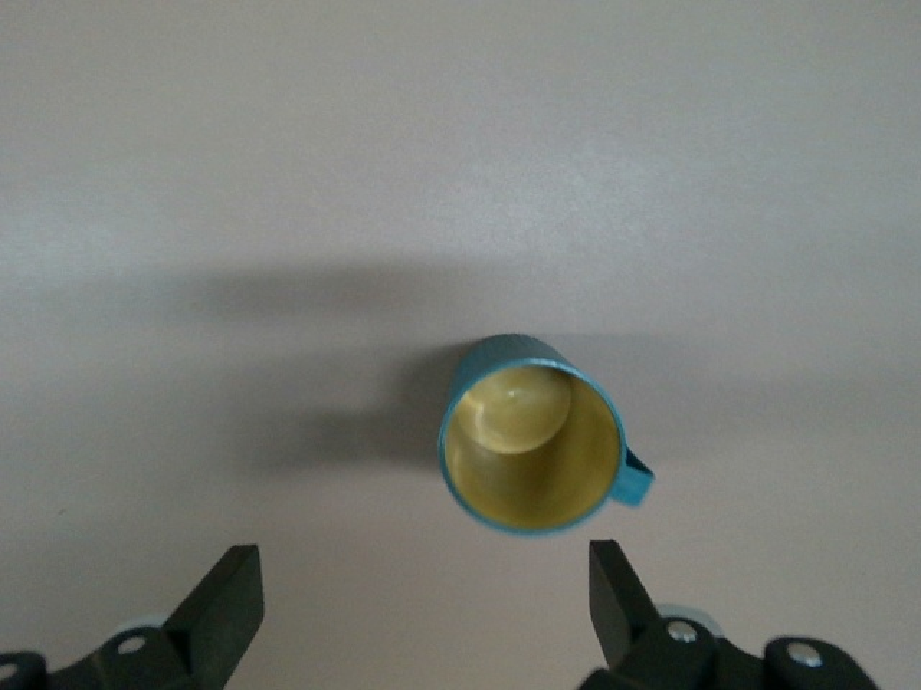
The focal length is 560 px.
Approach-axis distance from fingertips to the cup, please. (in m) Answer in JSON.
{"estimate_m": 0.172}

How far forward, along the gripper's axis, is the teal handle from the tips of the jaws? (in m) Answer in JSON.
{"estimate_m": 0.116}

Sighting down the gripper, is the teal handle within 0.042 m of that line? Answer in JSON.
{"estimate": false}

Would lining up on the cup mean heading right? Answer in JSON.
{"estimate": true}

